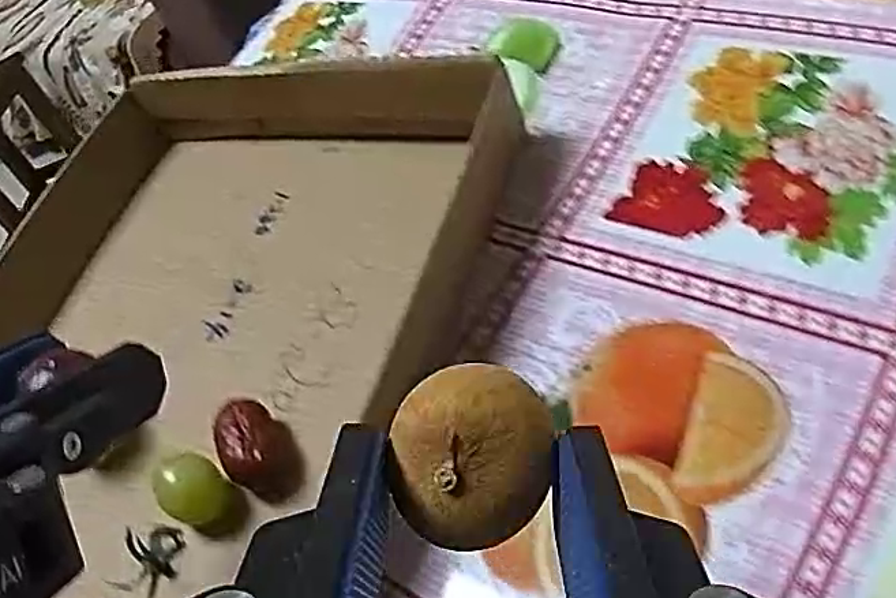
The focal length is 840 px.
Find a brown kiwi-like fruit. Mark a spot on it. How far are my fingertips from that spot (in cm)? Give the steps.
Where the fingertips would meet: pixel (471, 466), depth ≈ 12.9 cm
Brown kiwi-like fruit: pixel (471, 477), depth ≈ 11.1 cm
Forward = object depth − fingertip depth = 11.1 − 12.9 = -1.8 cm
Right of the fingertips ≈ 0.0 cm
Down from the fingertips ≈ -0.4 cm
Straight-line distance = √(forward² + right² + down²) = √((-1.8)² + 0.0² + (-0.4)²) = 1.8 cm
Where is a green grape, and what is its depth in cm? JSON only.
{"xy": [198, 490], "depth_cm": 23.4}
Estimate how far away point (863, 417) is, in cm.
19.5
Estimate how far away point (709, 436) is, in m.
0.21
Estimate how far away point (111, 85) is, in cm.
170.1
